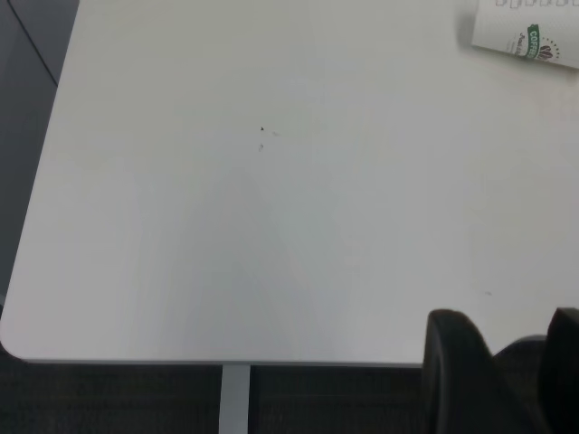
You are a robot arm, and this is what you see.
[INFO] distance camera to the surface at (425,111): 57.3 centimeters
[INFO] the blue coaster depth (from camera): not in view
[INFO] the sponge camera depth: not visible
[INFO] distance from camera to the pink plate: not in view
